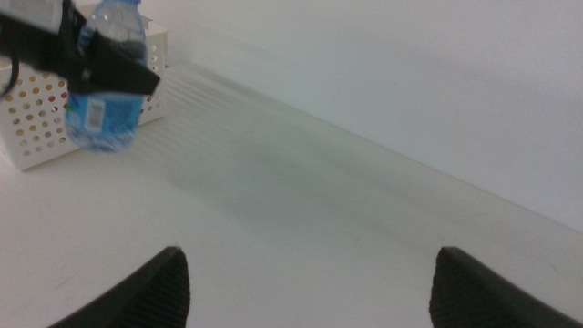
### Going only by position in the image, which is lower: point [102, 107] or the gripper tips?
the gripper tips

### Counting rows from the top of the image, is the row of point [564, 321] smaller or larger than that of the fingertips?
larger

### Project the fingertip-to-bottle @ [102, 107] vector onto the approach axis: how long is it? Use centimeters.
approx. 25.7 cm

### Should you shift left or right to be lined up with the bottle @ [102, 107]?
left

